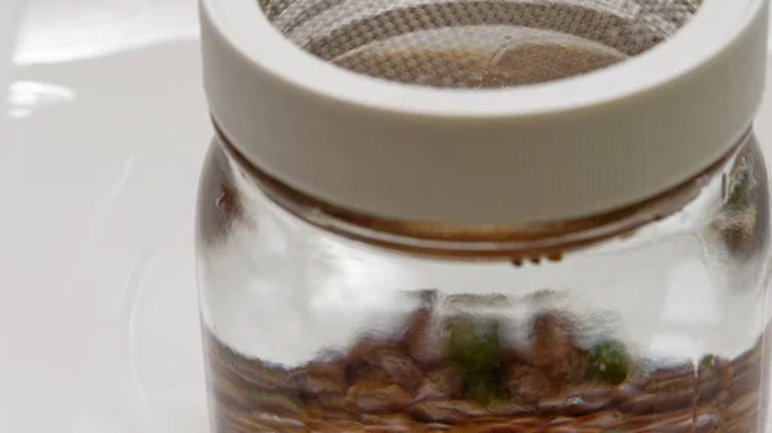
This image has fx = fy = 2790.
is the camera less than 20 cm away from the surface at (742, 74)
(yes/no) No
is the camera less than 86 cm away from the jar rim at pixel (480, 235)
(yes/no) Yes
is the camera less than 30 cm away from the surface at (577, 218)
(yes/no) No
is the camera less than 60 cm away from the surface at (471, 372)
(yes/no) Yes
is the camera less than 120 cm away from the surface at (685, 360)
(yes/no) Yes
